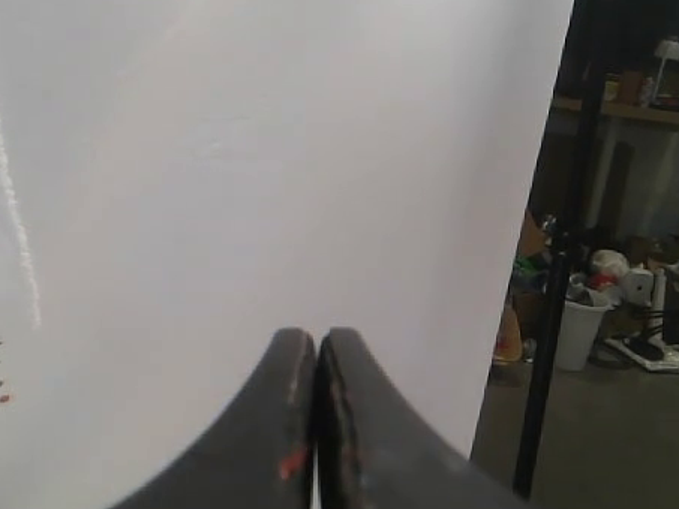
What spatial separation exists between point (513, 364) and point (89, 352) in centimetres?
262.9

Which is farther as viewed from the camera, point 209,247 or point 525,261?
point 525,261

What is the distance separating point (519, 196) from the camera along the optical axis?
676 mm

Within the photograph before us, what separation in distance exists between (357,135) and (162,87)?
0.17 metres

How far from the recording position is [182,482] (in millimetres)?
72

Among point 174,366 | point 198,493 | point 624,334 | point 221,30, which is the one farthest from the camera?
point 624,334

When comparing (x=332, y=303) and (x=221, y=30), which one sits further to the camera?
(x=332, y=303)

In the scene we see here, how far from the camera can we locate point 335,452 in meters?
0.09

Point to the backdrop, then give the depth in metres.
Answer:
(248, 110), 0.600 metres

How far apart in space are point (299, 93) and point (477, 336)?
293 mm

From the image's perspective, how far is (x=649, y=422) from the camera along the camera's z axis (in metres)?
2.84

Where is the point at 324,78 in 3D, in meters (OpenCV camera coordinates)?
(-0.012, -0.145, 0.603)

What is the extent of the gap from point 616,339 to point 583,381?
0.45 metres

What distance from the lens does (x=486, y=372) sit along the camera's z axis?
73.7 cm

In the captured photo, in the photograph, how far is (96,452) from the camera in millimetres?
708

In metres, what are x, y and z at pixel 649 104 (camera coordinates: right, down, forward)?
(1.514, -0.740, 3.677)

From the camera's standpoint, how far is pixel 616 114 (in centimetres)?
362.8

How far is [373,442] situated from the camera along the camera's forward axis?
83 millimetres
